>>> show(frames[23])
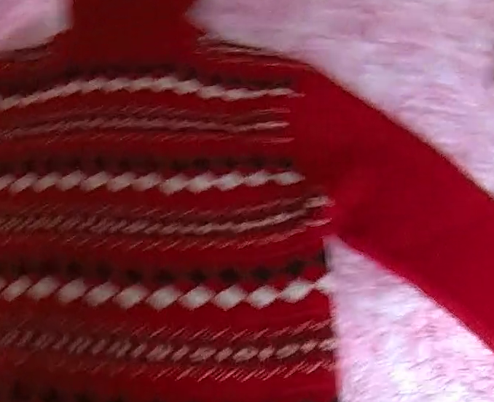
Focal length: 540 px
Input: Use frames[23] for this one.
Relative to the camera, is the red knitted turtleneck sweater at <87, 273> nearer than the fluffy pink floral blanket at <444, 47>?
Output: Yes
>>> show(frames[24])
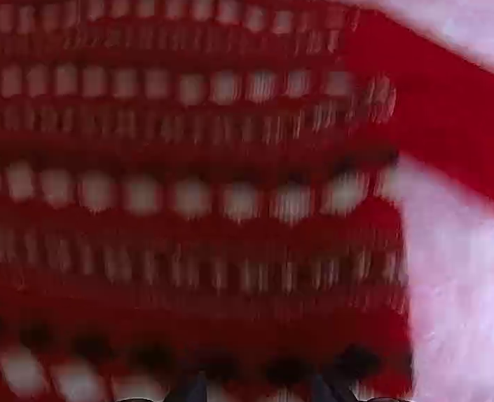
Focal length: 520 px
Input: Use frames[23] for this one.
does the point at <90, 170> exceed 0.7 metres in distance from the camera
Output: No
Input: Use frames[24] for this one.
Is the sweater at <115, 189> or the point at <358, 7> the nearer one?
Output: sweater at <115, 189>
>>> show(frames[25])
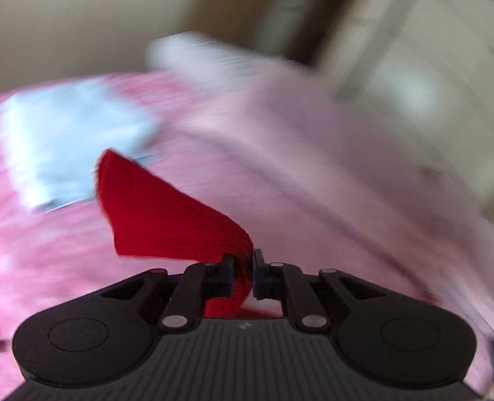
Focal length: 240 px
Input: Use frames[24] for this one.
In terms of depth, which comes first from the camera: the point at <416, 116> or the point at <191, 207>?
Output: point at <191, 207>
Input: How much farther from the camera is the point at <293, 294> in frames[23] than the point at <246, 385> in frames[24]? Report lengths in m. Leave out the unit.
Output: 0.162
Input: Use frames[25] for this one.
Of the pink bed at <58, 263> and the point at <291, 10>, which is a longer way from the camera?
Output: point at <291, 10>
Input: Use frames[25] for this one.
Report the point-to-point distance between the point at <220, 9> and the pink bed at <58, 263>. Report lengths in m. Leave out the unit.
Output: 1.778
